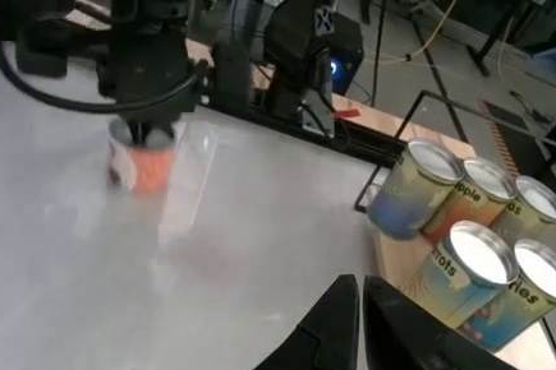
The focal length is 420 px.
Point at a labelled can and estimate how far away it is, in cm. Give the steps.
Position in the image: (426, 174)
Endpoints: (388, 234), (442, 147)
Span in pixels = sqrt((442 - 388)**2 + (234 - 147)**2) = 102 px
Real span ~ 11.1 cm
Depth = focal length * real span / span in pixels = 420 * 11.1 / 102 = 45.7 cm
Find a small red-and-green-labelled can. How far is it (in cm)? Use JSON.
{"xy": [533, 211], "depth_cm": 45.0}
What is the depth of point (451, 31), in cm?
492.8
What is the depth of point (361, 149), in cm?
65.2
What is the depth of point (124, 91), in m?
0.325
